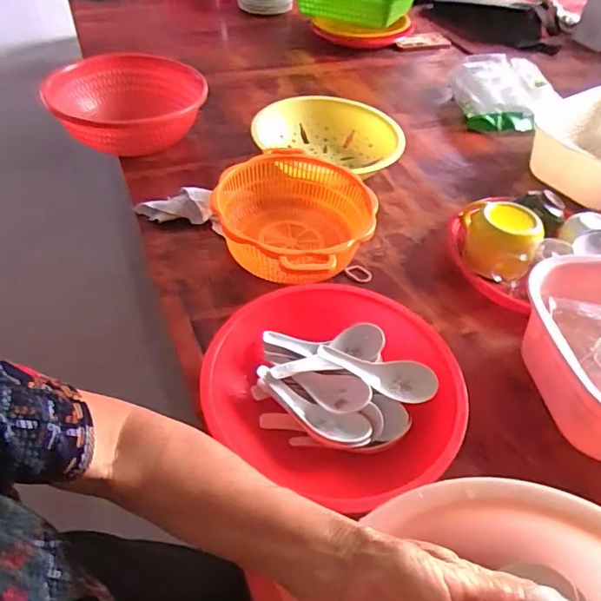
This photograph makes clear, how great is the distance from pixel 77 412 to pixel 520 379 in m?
0.486

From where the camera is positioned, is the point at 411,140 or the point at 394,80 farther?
the point at 394,80

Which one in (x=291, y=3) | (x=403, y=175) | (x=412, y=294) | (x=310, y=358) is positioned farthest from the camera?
(x=291, y=3)

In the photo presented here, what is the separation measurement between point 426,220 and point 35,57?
94.77 inches

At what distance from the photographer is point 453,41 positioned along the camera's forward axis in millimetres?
1348

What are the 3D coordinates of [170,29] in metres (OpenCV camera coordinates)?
(-0.340, -0.710, 1.315)

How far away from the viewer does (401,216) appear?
807 mm

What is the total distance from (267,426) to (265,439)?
0.046 feet

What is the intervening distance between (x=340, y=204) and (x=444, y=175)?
237mm

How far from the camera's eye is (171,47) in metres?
1.259

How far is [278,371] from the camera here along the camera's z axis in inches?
20.20

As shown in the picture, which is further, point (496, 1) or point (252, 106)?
point (496, 1)

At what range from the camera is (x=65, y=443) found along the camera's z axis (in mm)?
312

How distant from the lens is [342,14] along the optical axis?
1259 mm

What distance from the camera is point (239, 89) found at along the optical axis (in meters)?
1.072

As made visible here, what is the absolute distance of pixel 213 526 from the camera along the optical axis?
0.334 m

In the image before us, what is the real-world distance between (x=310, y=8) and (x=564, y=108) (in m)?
0.674

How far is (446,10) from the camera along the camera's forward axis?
1438 mm

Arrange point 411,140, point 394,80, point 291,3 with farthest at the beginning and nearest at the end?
point 291,3 > point 394,80 > point 411,140

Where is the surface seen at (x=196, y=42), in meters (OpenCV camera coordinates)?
(-0.264, -0.654, 1.277)

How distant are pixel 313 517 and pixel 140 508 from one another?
0.392ft

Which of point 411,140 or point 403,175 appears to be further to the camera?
point 411,140

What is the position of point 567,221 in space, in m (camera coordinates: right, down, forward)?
(0.391, -0.115, 0.736)
